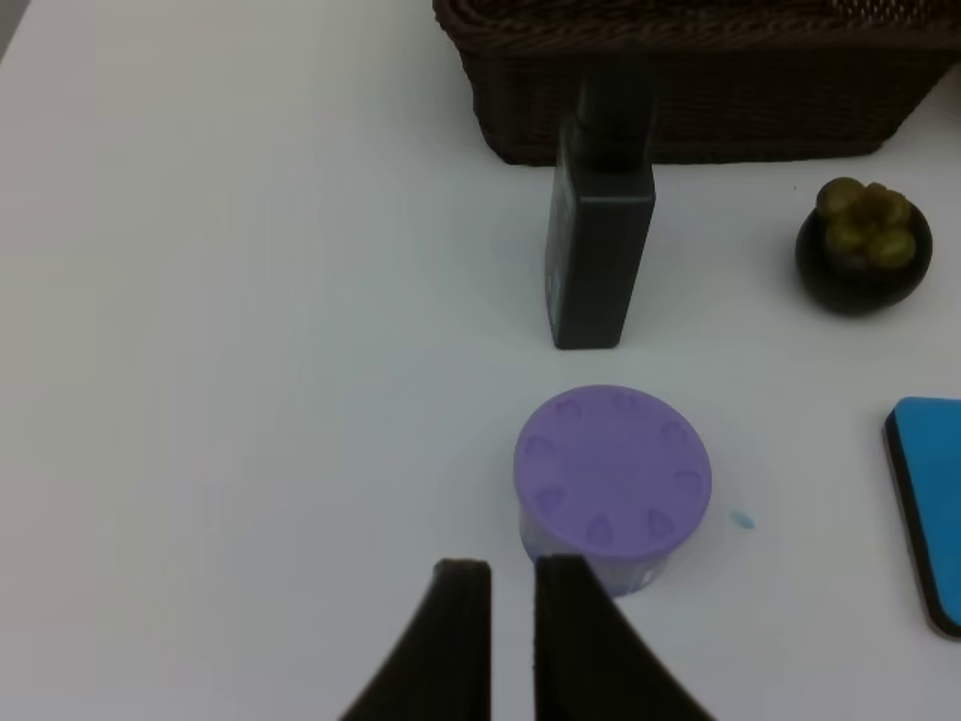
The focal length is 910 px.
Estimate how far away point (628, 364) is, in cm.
44.6
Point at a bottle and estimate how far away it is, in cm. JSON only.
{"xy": [601, 241], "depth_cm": 38.4}
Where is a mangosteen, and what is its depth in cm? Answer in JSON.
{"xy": [862, 247], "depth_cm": 42.8}
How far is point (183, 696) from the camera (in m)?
0.35
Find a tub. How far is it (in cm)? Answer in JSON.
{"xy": [614, 473], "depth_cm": 34.9}
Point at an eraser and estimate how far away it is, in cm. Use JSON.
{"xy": [928, 505], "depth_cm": 39.0}
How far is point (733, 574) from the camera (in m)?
0.38
